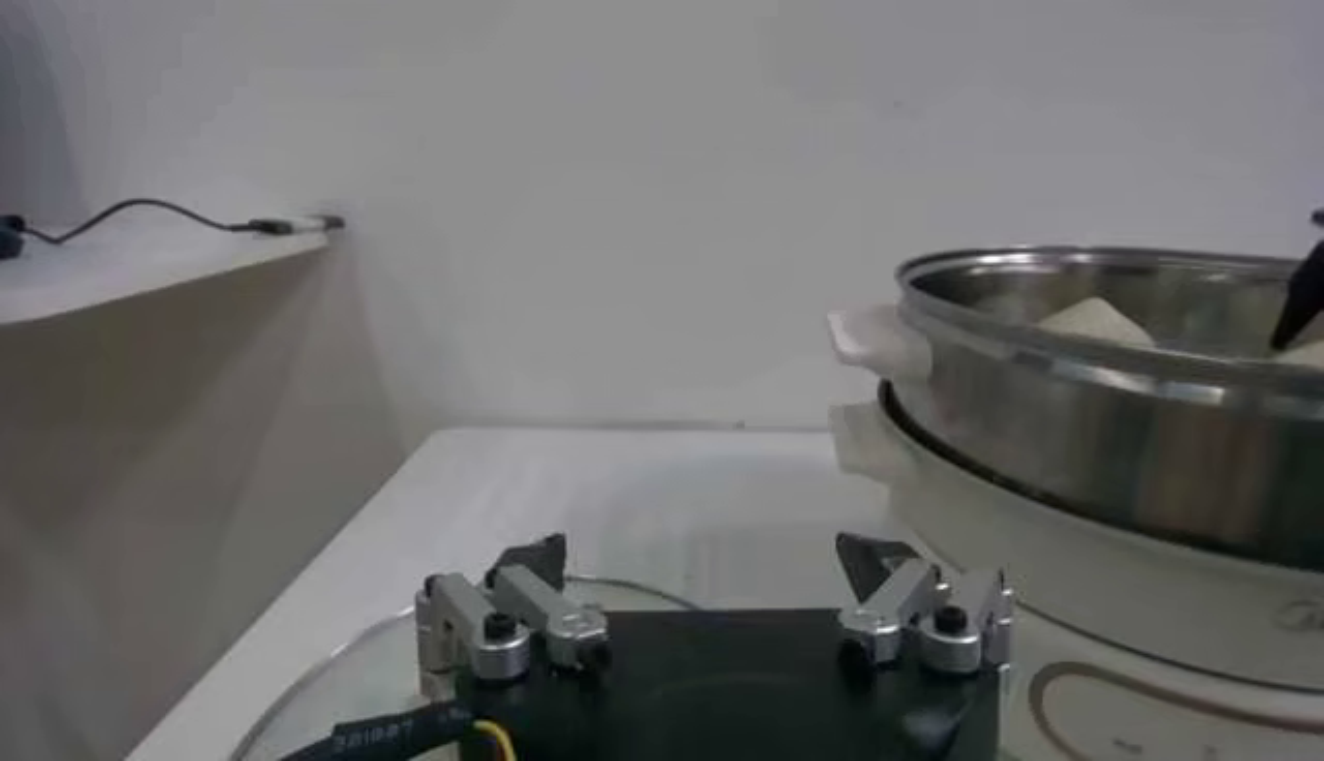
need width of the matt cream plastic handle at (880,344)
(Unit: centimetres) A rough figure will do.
4 cm.
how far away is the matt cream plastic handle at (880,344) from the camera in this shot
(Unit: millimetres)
338 mm.
